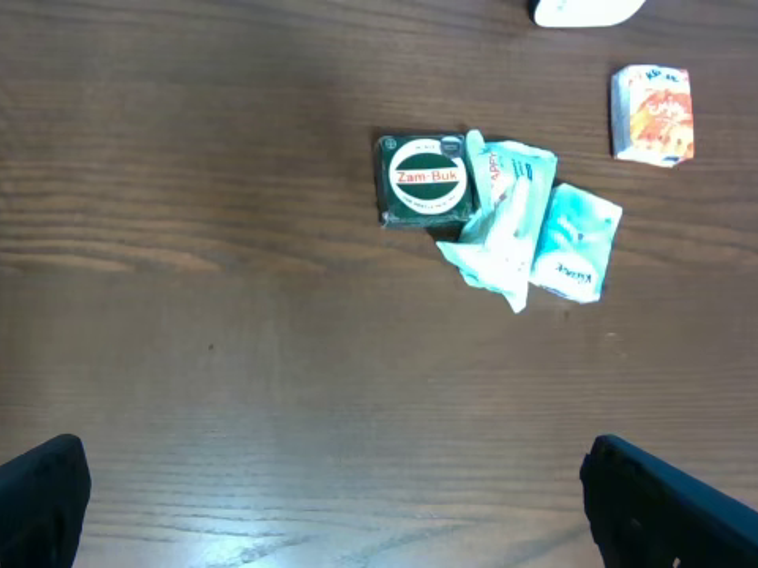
What's the sideways correction so the jaws line up with the dark green Zam-Buk tin at [424, 183]? 2.6in to the right
Tell me how much farther the gripper must advance to line up with the teal packet at [585, 215]. approximately 11.0in
Compared with the jaws, is the teal packet at [585, 215] on the left or the right? right
The dark green Zam-Buk tin at [424, 183]: still ahead of the fingertips after they advance 22in in the direction they face? no
